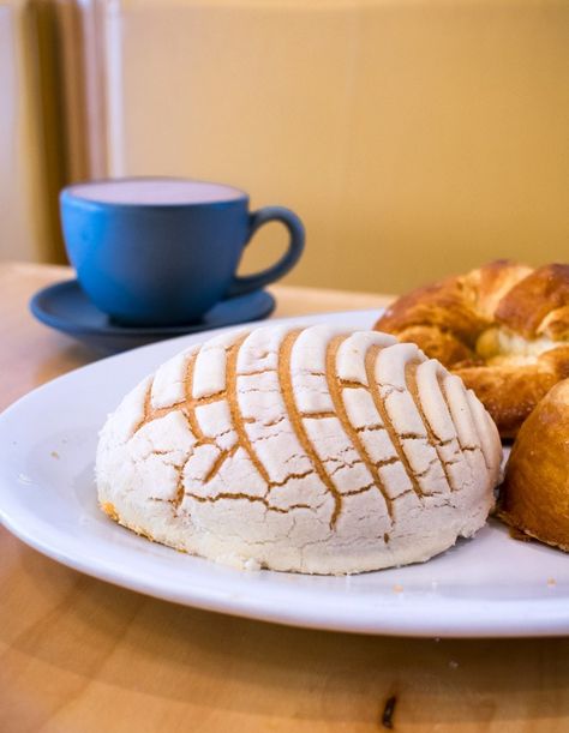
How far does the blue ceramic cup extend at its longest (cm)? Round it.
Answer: 13
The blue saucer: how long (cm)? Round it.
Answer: 13
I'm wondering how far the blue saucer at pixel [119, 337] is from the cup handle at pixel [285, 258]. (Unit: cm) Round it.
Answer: 12
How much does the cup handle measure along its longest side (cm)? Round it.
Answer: 5
